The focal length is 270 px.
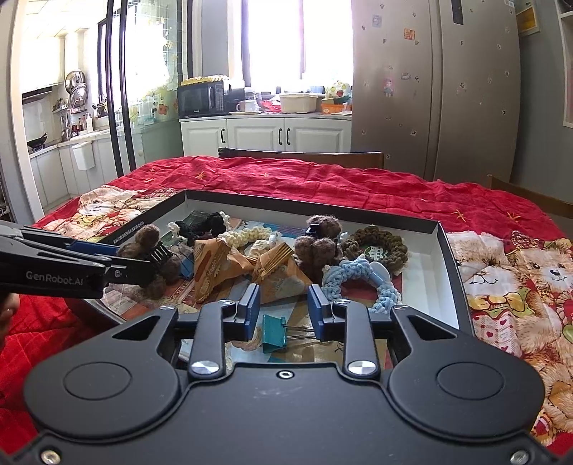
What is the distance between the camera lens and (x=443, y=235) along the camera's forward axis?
222mm

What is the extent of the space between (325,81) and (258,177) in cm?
172.0

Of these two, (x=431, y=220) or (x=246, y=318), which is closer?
(x=246, y=318)

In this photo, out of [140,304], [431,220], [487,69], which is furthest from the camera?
[487,69]

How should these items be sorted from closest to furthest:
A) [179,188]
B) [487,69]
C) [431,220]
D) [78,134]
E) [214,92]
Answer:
[431,220]
[179,188]
[487,69]
[214,92]
[78,134]

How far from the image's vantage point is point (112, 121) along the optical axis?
1.440 metres

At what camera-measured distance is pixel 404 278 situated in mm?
219

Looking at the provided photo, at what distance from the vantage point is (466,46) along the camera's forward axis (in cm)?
82.4

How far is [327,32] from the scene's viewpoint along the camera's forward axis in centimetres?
167.3

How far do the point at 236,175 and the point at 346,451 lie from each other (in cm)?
49.7

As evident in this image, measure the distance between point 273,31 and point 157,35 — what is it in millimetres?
990

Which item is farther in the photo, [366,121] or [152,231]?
[366,121]

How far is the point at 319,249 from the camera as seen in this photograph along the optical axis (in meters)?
0.202

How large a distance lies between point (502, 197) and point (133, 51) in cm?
229.3

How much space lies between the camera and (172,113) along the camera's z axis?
1986mm

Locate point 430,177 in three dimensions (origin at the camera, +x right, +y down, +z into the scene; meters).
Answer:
(0.732, -0.243, 1.187)

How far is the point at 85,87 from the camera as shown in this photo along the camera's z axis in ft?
8.487

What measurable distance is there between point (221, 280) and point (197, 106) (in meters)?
2.010

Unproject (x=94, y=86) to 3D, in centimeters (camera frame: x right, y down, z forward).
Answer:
(-265.1, -194.1, 262.4)

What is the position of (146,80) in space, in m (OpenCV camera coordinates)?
(-1.087, -1.145, 1.669)

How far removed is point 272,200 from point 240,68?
7.215 ft

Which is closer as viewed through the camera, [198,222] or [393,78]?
[198,222]

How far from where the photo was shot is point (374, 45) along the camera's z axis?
3.278ft
